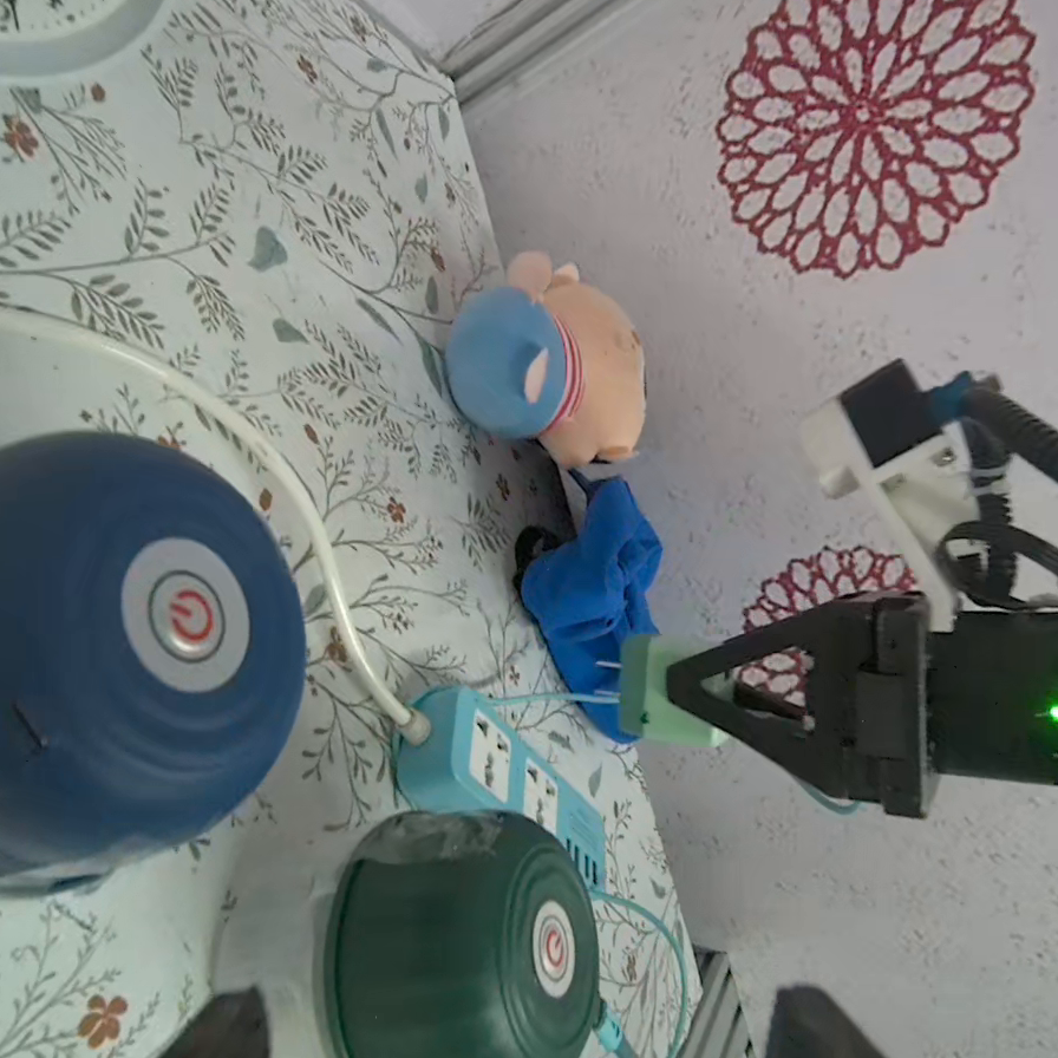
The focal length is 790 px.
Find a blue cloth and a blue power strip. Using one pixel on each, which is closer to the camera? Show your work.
Blue cloth: at (588, 579), depth ≈ 47.4 cm
Blue power strip: at (470, 771), depth ≈ 36.4 cm
Compare the depths: 36.4 < 47.4
Answer: blue power strip
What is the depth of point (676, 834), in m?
0.67
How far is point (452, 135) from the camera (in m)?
0.57
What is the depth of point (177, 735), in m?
0.15
